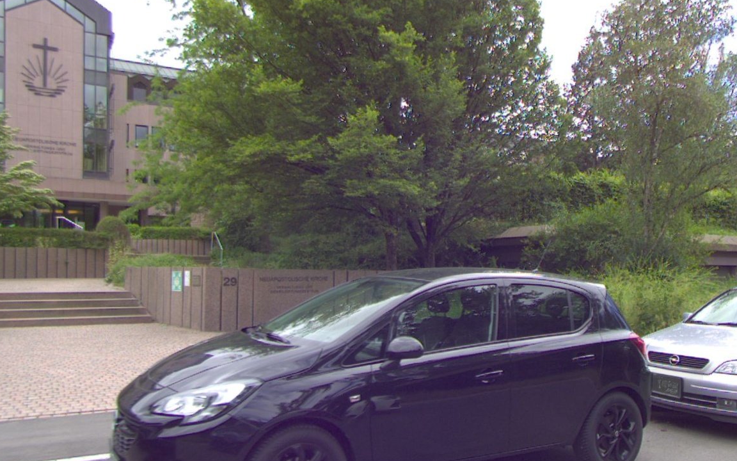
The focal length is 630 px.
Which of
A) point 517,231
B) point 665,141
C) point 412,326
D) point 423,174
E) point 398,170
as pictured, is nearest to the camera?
point 412,326

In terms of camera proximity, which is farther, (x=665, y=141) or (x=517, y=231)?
(x=517, y=231)

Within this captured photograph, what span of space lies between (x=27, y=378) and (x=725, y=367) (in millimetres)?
7152

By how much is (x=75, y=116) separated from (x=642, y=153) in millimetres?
37206

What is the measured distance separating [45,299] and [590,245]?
45.3 ft

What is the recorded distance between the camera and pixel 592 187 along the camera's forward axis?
20204mm

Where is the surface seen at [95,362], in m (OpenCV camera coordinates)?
(-3.41, 1.59, 8.04)

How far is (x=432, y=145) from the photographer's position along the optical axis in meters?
15.3

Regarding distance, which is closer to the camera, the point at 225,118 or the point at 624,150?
the point at 225,118

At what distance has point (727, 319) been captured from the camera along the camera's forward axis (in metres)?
6.35

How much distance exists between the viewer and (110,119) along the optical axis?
4621 cm

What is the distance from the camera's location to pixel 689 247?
807 inches

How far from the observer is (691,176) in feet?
53.5

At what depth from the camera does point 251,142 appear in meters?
12.3

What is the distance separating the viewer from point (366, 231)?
91.4 ft

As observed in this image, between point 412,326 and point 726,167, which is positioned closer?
point 412,326

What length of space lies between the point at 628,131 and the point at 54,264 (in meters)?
17.4

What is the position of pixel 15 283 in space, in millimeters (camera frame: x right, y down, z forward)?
(-7729, 1142, 14293)

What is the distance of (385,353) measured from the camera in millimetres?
3689

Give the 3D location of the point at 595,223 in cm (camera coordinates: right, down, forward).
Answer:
(708, -22, 1917)

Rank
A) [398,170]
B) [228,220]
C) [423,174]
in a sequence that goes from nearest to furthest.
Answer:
[398,170], [423,174], [228,220]

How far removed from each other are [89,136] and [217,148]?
31108mm

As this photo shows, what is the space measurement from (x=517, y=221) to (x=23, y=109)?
3303 cm
